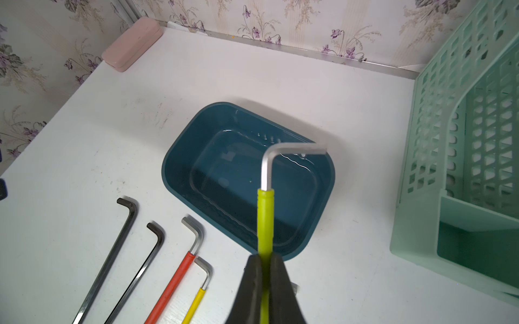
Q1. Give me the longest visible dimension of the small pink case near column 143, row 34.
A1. Approximately 16.7 cm

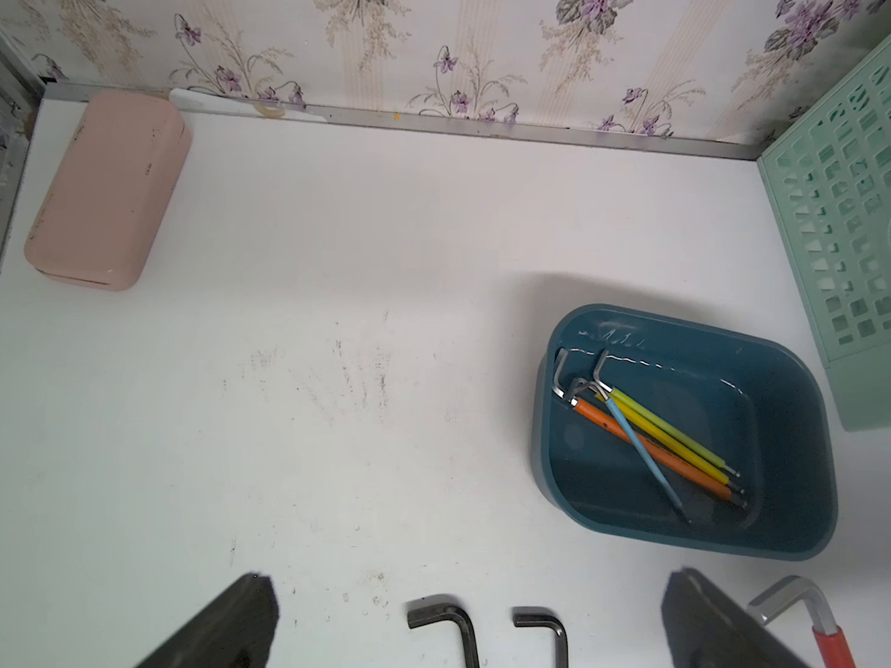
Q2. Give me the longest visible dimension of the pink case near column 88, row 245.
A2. Approximately 16.5 cm

